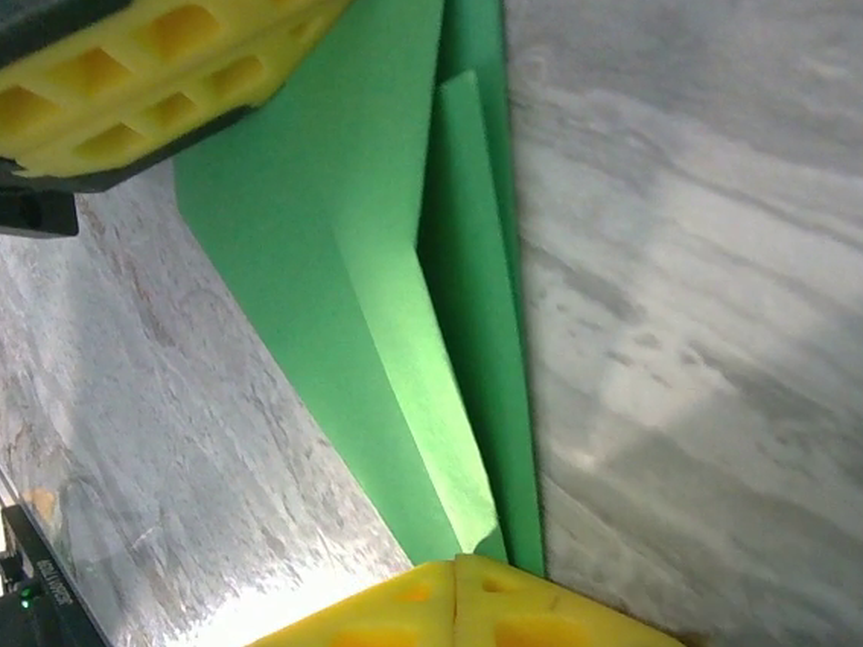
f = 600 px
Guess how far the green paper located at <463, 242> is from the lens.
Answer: 8.3 cm.
